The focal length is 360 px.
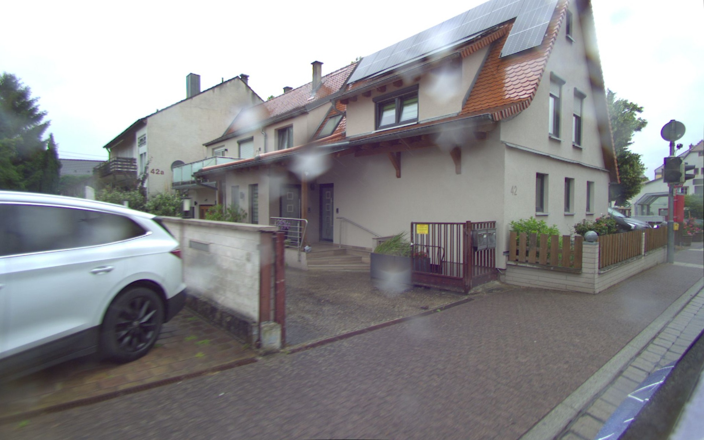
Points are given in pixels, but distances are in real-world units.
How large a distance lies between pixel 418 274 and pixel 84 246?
19.9 feet

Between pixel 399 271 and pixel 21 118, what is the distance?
45.3 metres

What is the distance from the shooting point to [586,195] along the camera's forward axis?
436 inches

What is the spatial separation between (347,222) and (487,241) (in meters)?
5.08

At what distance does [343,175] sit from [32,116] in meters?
44.5

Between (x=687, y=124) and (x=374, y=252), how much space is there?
10.4 meters

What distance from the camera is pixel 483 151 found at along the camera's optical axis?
801cm

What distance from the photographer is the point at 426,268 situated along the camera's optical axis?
777cm

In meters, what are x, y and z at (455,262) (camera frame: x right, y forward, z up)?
(2.40, 8.10, -1.00)

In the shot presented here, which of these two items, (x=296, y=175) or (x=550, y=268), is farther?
(x=296, y=175)

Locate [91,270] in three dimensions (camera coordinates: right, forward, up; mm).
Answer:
(-2308, 3286, -478)

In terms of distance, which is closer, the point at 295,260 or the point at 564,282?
the point at 564,282

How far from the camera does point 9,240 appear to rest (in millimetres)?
2709

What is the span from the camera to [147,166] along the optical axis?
22.0 m

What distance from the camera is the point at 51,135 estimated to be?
130ft

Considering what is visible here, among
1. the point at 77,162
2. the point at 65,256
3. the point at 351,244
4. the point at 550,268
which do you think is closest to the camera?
the point at 65,256

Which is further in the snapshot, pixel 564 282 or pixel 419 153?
pixel 419 153

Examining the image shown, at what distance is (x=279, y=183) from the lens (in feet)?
38.2

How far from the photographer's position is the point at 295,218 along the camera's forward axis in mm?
12211

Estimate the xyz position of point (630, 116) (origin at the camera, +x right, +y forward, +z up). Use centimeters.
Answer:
(1504, 1931, 510)

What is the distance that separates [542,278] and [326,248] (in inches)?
230

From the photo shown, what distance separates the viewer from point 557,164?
9.52m

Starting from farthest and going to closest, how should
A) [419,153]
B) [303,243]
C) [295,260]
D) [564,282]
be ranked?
[303,243] > [295,260] > [419,153] > [564,282]
